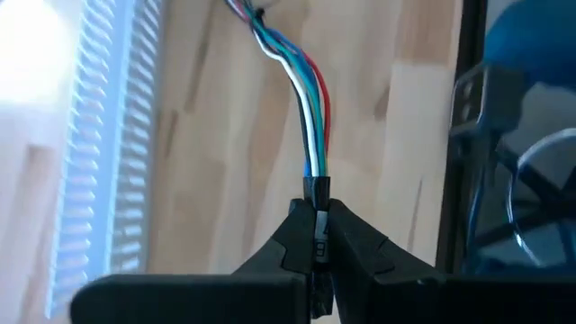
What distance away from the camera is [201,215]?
26.0 cm

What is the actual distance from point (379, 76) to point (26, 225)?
0.365 m

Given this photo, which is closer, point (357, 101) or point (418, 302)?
point (418, 302)

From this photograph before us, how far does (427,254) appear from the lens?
0.230 metres

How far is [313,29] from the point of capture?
0.268 metres

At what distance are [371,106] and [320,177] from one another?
17.1 cm

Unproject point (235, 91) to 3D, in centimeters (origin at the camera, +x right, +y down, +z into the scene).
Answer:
(-5.1, -6.8, 27.1)

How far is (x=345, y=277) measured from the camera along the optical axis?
0.074 metres

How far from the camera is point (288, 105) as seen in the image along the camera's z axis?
0.262 m

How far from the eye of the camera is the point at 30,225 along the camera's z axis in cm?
28.4

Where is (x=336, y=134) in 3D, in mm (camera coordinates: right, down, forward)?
(40, -26, 252)

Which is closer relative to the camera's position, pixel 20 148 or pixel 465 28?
pixel 465 28

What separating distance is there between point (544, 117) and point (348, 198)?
167mm

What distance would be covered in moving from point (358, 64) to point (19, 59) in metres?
0.357

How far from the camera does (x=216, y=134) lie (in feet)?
0.880

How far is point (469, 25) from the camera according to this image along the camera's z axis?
0.809 feet

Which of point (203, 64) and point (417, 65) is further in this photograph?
point (203, 64)

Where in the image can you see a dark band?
[316,187]
